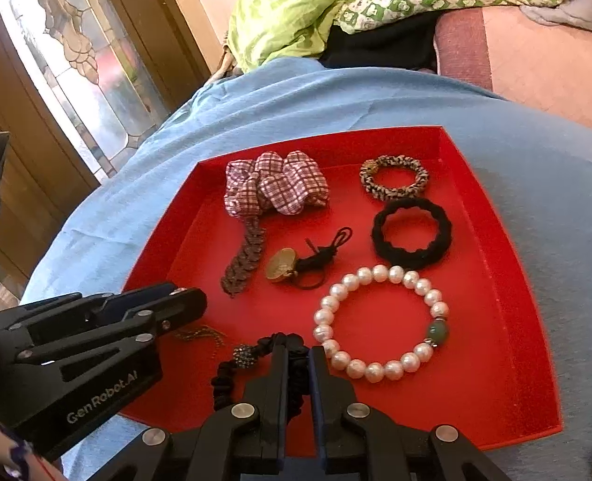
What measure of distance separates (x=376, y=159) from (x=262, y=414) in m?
0.232

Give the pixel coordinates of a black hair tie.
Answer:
[411,233]

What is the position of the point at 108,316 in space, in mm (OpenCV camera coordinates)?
(-107, 39, 134)

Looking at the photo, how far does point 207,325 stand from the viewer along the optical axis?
172 millimetres

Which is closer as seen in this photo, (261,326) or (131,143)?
(261,326)

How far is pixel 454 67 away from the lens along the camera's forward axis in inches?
15.65

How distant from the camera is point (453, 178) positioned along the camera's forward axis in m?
0.205

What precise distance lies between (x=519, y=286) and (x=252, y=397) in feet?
0.422

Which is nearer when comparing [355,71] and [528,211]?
[528,211]

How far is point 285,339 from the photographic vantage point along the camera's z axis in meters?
0.131

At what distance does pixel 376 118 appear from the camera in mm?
331

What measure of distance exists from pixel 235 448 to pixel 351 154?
9.55 inches

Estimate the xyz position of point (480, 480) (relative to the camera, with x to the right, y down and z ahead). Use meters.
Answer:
(0.044, 0.053, 0.038)

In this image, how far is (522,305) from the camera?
0.335 ft

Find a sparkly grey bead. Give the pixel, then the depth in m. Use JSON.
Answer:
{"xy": [246, 359], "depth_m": 0.133}

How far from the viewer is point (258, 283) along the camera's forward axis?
186 mm

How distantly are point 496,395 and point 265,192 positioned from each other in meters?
0.195

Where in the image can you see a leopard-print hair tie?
[395, 178]

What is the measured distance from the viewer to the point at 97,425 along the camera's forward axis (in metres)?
0.063

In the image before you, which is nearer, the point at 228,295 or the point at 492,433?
the point at 492,433
